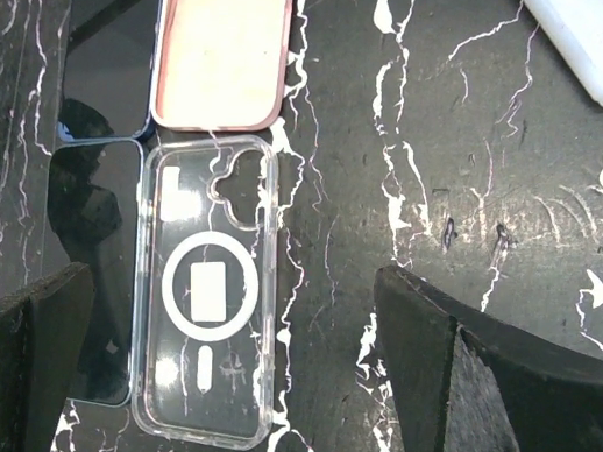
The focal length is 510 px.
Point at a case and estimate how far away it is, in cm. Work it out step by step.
Pixel: (206, 260)
Edges: (201, 443), (208, 140)
Span in the image = sqrt((208 - 201)^2 + (443 - 140)^2) = 303 px
Real span ≈ 15.5 cm
Distance from the camera = focal length * real span / span in the image = 510 * 15.5 / 303 = 26.1 cm
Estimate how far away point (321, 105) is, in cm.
25.3
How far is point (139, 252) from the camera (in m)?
0.281
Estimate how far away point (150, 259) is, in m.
0.279
